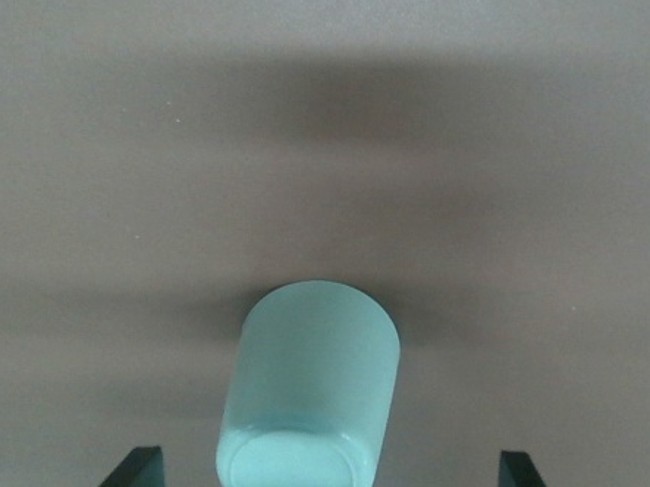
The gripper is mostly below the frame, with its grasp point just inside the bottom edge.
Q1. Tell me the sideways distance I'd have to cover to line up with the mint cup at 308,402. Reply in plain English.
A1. Roughly 1.1cm left.

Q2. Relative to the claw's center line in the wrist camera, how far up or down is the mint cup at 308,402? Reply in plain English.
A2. You need 0.8cm up.

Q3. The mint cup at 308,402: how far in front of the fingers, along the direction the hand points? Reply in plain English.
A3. It's 2.7cm.

